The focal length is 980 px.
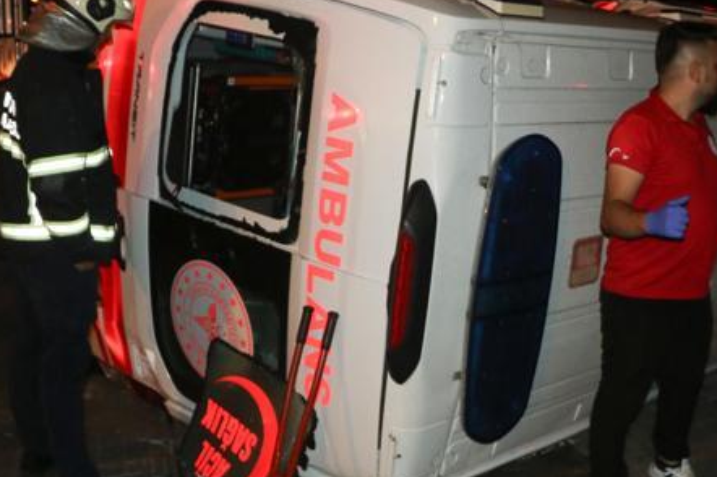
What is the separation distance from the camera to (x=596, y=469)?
3707 millimetres

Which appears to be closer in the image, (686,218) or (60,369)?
(686,218)

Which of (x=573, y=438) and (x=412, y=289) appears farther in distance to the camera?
(x=573, y=438)

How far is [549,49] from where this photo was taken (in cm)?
328

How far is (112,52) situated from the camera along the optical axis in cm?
412

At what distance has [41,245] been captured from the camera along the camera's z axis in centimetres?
362

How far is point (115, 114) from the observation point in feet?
13.4

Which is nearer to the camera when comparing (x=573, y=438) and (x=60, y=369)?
(x=60, y=369)

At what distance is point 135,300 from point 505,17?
6.50ft

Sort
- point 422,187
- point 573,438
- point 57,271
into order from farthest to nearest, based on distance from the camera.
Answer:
point 573,438, point 57,271, point 422,187

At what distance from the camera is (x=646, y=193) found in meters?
3.42

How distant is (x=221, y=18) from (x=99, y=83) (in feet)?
1.71

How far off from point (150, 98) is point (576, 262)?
5.73ft

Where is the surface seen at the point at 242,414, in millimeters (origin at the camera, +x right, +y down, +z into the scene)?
(-419, 640, 3625)

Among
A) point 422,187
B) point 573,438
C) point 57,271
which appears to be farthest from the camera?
point 573,438

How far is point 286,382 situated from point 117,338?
1.21 metres

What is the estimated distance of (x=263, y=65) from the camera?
15.1ft

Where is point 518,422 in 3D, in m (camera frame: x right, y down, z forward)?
(0.60, 0.70, 3.69)

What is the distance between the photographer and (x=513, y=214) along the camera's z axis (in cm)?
327

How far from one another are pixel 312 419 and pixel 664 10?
284 centimetres

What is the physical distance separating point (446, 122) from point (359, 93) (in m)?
0.32

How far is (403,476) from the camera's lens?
3.39m

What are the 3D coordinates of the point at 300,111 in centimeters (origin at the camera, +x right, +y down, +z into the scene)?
(-19, -43, 335)
